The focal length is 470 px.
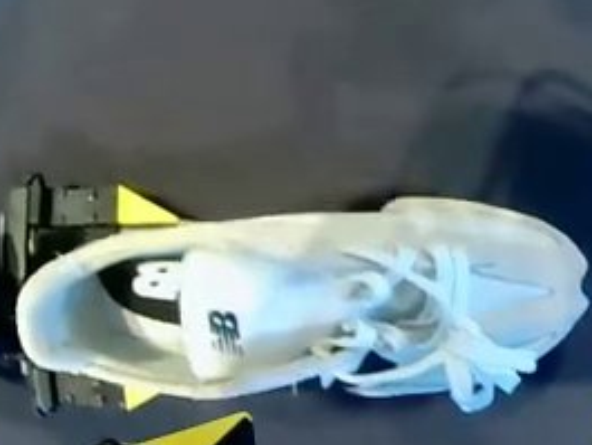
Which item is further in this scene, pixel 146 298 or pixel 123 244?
pixel 146 298

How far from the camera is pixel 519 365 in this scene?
194 mm

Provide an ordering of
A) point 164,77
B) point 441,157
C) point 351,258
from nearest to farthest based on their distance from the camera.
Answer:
1. point 351,258
2. point 441,157
3. point 164,77

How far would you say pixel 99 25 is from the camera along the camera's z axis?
12.12 inches

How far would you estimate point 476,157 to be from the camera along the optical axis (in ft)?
0.901

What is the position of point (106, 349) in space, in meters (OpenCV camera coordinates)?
(-0.102, 0.062, 0.225)

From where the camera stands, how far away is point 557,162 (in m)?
0.268

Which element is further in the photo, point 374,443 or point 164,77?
point 164,77

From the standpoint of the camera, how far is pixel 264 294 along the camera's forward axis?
183mm

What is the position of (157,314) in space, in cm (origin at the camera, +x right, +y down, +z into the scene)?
(-8.0, 4.9, 25.6)

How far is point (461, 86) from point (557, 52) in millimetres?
77

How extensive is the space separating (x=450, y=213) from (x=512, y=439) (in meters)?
0.163

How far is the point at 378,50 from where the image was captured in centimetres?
28.4

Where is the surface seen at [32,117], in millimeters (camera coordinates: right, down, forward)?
(-204, -79, 310)

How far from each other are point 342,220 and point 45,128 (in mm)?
241

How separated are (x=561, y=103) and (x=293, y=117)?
177 mm

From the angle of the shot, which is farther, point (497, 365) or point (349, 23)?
point (349, 23)

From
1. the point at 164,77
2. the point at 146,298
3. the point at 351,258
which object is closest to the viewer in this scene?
the point at 351,258

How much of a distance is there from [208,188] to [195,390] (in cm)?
13.8

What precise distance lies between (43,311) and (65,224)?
0.280 feet

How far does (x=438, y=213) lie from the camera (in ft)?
0.761

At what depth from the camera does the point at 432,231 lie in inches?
8.30

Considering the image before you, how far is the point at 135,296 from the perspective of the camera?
10.03 inches
